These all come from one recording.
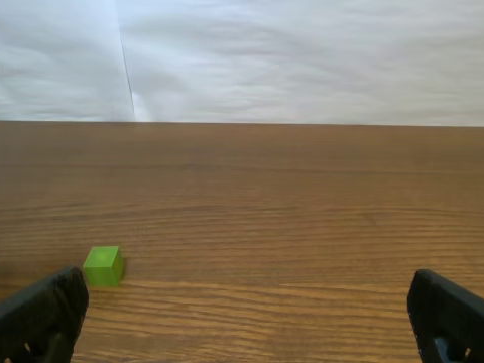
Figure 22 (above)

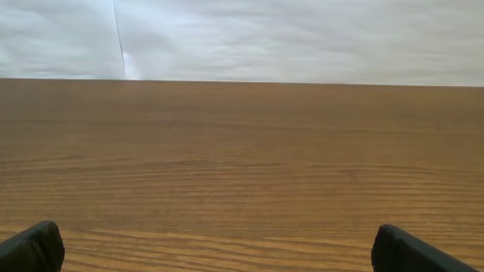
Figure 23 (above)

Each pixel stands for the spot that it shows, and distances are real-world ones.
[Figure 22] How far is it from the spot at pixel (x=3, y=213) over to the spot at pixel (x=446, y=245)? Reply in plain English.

From the spot at pixel (x=3, y=213) to the spot at pixel (x=446, y=245) it is 51.3 centimetres.

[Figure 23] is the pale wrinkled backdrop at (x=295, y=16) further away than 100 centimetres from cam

no

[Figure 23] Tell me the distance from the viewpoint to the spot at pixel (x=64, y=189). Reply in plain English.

Seen from the camera, the spot at pixel (x=64, y=189) lies at a depth of 35.0 centimetres.

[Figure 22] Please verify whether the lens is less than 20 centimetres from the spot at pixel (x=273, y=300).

no

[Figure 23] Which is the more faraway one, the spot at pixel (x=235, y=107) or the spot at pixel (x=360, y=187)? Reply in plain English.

When the spot at pixel (x=235, y=107) and the spot at pixel (x=360, y=187) are compared by camera distance, the farther is the spot at pixel (x=235, y=107).

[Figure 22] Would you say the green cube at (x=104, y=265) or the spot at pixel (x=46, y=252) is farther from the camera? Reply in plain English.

Between the green cube at (x=104, y=265) and the spot at pixel (x=46, y=252), the one lying at greater depth is the spot at pixel (x=46, y=252).

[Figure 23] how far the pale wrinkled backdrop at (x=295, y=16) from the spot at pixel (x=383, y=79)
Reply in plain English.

The actual distance between the pale wrinkled backdrop at (x=295, y=16) and the spot at pixel (x=383, y=79) is close to 21.2 centimetres.

